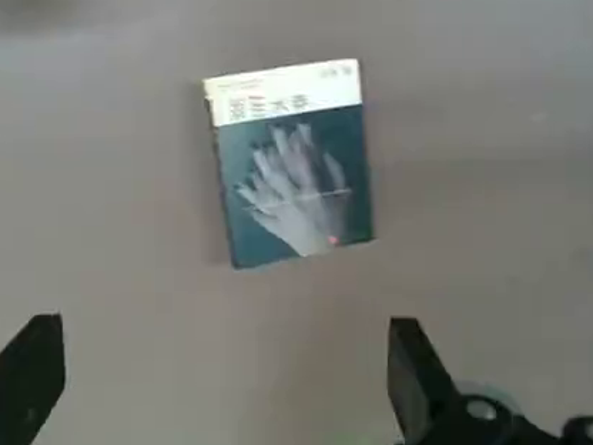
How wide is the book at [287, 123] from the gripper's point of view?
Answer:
Approx. 16.3 centimeters
